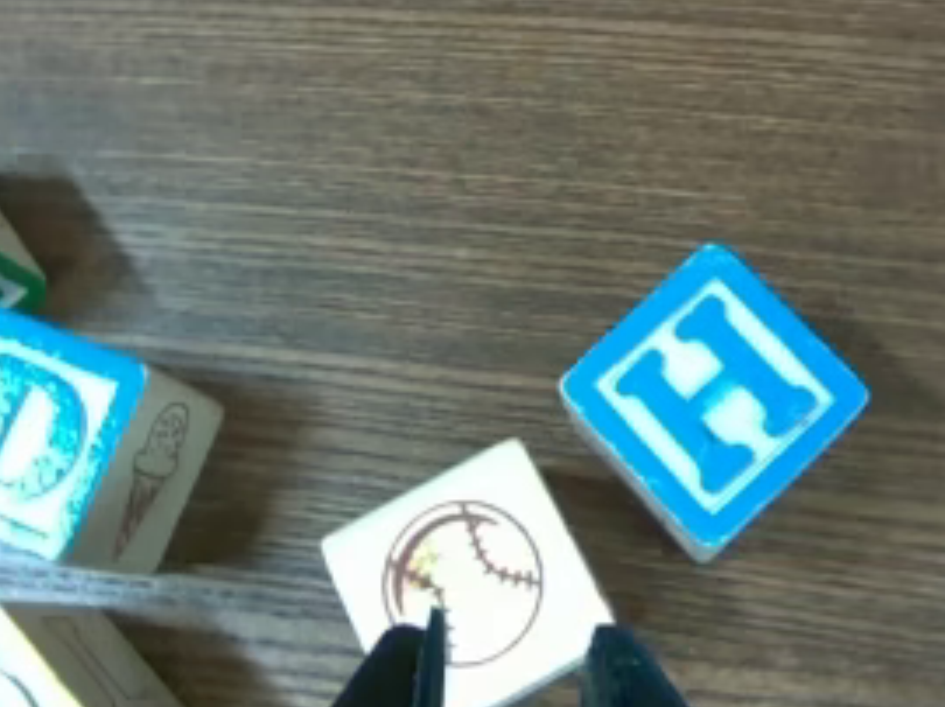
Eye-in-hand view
Horizontally, relative to the blue block near 712,393, is the circle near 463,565 left or right in the picture?
Answer: left
Starting at the blue block near 712,393 in the picture, would you move down or up to reach the circle?
Answer: down
With the gripper camera view in mind, would the blue block near 712,393 be narrower than 0.52 inches? True or false?
Answer: false
